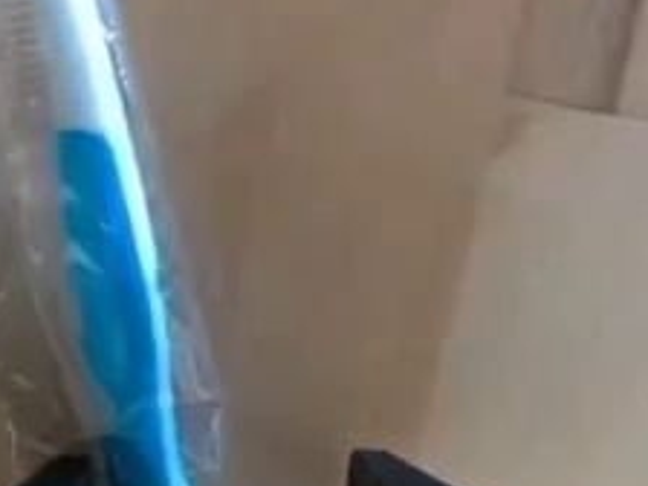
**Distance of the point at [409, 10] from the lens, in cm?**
Its depth is about 9.9 centimetres.

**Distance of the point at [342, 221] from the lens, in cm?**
Its depth is about 10.3 centimetres.

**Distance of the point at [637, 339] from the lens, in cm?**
Its depth is about 11.5 centimetres.

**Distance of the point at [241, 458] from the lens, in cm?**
Its depth is about 10.7 centimetres.

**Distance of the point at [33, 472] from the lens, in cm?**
Its depth is about 9.8 centimetres.

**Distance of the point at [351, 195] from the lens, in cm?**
Its depth is about 10.2 centimetres.

